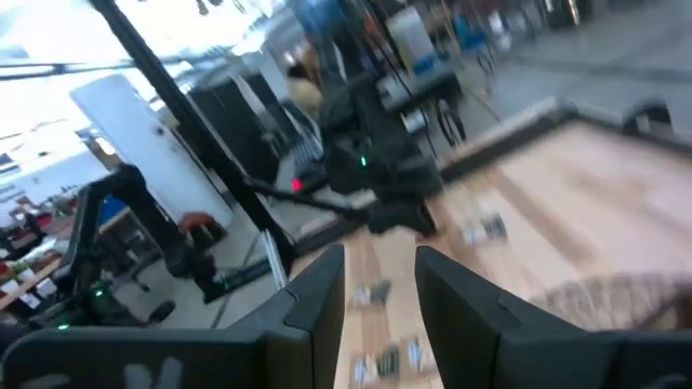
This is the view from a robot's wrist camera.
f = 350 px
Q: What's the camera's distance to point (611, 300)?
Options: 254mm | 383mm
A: 383mm
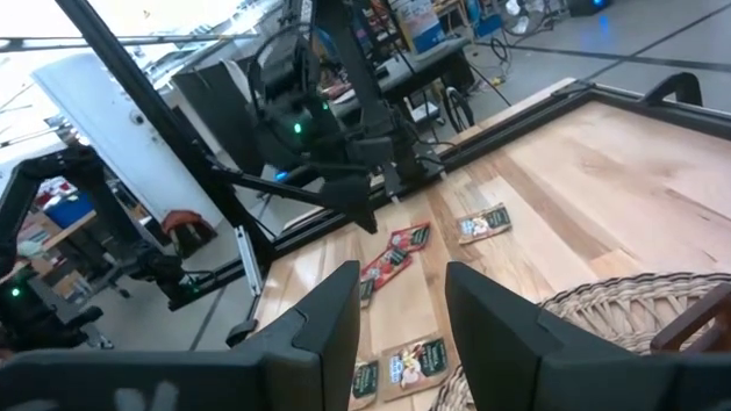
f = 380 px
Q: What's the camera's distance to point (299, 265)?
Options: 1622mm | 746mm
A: 746mm
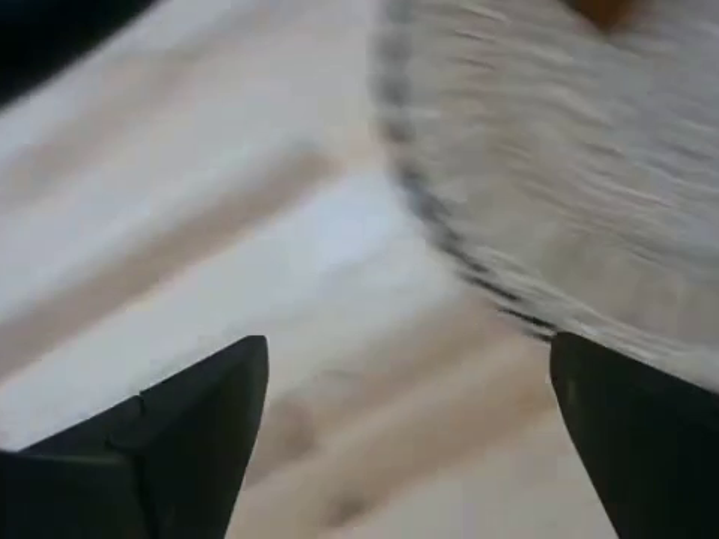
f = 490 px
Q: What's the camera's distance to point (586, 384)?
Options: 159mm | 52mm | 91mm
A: 91mm
